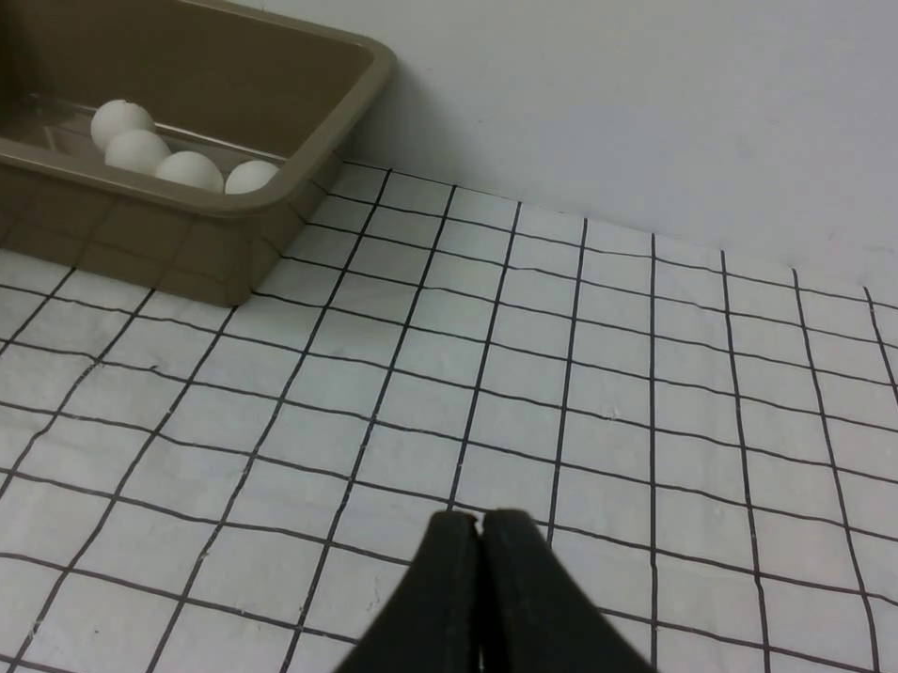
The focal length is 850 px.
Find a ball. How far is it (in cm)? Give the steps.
Location: (121, 116)
Opposite edges: (92, 133), (145, 110)
Apparent span = sqrt((145 - 92)^2 + (133 - 110)^2) = 58 px
Physical span ≈ 3.7 cm
Distance = focal length * physical span / apparent span = 850 * 3.7 / 58 = 54.2 cm
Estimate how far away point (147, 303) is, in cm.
47.4
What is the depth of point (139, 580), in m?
0.348
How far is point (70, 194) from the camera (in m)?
0.432
